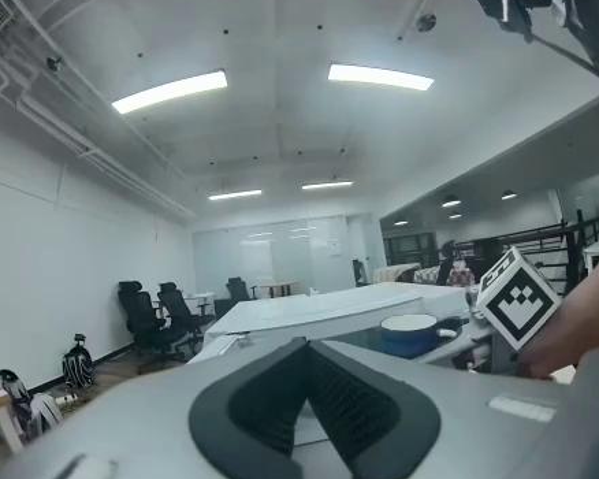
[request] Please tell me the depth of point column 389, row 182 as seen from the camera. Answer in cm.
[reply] 540 centimetres.
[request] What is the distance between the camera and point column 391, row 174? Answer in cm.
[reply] 521 centimetres.
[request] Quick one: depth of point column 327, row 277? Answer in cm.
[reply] 586 centimetres.
